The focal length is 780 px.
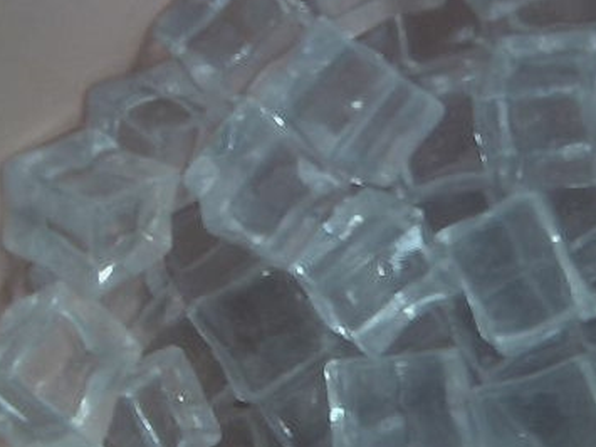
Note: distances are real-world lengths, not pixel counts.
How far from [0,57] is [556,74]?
0.340 ft

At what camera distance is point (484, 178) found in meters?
0.15

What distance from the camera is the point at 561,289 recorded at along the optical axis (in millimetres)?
149

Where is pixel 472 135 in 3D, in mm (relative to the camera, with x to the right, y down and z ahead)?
(33, -17, 149)

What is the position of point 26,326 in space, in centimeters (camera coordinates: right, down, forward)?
(-5.2, 2.0, 14.9)

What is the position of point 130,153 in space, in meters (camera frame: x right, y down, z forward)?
(-0.033, -0.014, 0.150)

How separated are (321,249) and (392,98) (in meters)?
0.03

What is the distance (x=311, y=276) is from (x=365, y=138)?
28mm

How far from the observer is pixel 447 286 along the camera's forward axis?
0.490 feet

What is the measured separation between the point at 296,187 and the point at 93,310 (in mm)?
46

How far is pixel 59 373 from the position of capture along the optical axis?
0.494ft

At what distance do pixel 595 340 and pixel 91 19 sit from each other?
0.11 m

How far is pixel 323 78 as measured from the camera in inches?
5.79

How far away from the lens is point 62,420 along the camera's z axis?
15.1cm

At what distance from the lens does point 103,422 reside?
0.15m

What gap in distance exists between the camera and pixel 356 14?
147mm

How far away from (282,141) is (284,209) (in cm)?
1.3

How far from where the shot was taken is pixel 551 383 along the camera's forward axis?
0.493 feet
